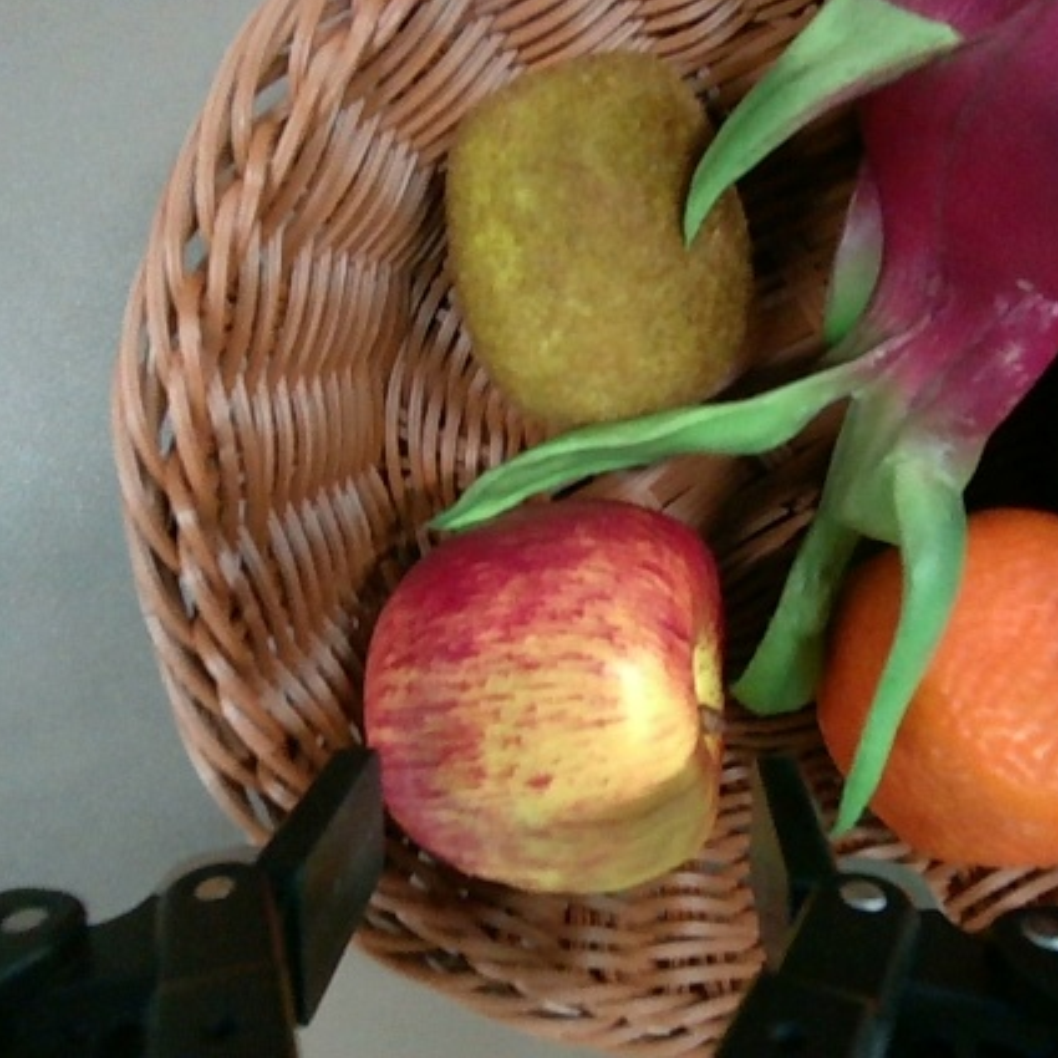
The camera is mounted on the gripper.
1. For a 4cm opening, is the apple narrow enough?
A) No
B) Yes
A)
